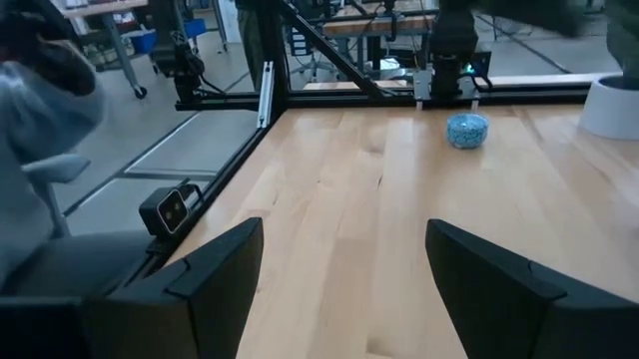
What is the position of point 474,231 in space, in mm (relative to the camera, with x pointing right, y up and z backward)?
(174, -60, -357)

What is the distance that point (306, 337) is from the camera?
273 mm

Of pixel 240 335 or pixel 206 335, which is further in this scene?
pixel 240 335

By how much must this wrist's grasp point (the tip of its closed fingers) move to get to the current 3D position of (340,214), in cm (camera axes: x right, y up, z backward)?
(1.8, -2.8, -29.6)

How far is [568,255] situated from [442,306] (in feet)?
0.478

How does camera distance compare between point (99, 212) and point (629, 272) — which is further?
point (99, 212)

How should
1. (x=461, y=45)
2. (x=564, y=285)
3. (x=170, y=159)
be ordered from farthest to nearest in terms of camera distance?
(x=170, y=159) → (x=461, y=45) → (x=564, y=285)

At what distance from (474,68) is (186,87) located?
64.9 centimetres

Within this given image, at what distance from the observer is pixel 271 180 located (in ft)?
1.615

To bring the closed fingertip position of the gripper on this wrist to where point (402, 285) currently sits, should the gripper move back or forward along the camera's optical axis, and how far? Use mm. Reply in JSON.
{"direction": "forward", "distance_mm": 198}

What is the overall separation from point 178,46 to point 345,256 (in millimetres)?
612

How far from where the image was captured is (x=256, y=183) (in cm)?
48.8

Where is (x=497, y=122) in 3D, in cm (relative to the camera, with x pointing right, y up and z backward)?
(32.5, 10.1, -58.2)

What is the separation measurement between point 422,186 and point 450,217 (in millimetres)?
69

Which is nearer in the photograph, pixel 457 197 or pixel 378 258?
pixel 378 258

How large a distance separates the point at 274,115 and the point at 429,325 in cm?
55.5

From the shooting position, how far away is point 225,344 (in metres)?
0.076

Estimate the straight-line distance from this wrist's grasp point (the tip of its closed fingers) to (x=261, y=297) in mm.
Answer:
234

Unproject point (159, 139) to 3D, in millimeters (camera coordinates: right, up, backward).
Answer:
(-1379, 338, -2807)

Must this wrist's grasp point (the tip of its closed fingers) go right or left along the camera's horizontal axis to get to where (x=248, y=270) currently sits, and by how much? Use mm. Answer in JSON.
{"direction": "left", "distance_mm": 30}

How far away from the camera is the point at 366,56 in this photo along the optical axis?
10.960ft

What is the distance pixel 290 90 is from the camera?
74.6cm

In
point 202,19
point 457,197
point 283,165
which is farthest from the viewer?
point 202,19

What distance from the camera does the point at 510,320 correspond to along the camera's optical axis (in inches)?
2.64

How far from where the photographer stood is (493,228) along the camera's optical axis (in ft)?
1.176

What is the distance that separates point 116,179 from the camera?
2266 mm

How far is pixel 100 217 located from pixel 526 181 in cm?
212.9
